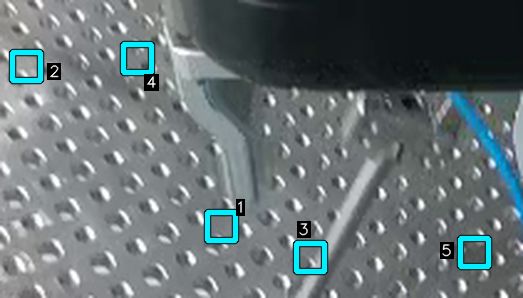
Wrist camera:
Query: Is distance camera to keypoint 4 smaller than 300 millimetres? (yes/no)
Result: No.
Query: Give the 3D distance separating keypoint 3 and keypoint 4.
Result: About 132 millimetres.
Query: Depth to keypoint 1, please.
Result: I'd estimate 322 millimetres.
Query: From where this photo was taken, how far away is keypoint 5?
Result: Close to 343 millimetres.
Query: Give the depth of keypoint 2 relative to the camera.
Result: 354 millimetres, roughly.
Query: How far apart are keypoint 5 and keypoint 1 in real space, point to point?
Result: 118 millimetres or so.
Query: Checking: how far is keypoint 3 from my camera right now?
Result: It's about 322 millimetres away.
